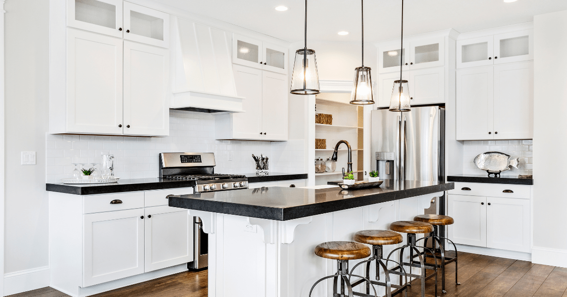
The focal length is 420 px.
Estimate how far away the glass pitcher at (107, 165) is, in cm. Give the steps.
Edge pixels: (108, 154), (107, 178)
Physical size ~ 22.0 cm
Size in pixels = sqrt((108 - 107)**2 + (178 - 154)**2) = 24 px
Depth = focal length * physical size / size in pixels = 420 * 22.0 / 24 = 385.0 cm
